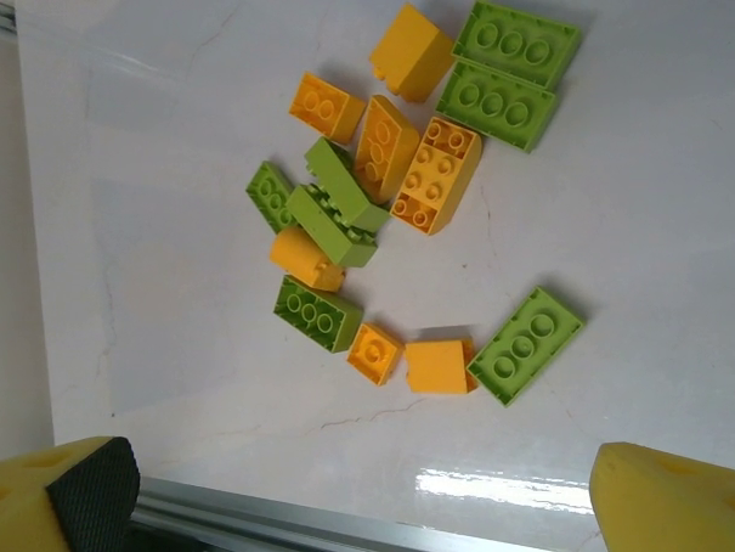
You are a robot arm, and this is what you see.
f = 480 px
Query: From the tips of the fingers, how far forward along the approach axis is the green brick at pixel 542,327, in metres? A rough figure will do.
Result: 0.15 metres
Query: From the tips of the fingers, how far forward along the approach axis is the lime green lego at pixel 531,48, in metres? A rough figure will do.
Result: 0.22 metres
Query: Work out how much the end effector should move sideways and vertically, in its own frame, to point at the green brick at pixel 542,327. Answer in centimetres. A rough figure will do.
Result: Right by 10 centimetres, down by 6 centimetres
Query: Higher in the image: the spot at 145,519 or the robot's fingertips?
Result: The robot's fingertips
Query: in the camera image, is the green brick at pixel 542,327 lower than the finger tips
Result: No
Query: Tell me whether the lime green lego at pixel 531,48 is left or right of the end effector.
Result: Right
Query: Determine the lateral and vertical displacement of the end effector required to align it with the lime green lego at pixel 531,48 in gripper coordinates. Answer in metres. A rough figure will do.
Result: Right by 0.09 metres, up by 0.07 metres
